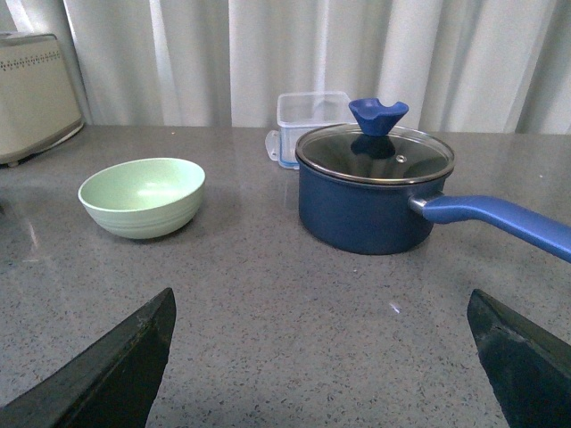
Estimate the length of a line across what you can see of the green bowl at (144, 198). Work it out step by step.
Physical size ≈ 12.5 cm
Edge pixels: (78, 198), (202, 198)
Apparent size = 202 - 78 = 124 px
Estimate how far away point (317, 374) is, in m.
0.254
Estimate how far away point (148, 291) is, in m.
0.328
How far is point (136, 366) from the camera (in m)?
0.078
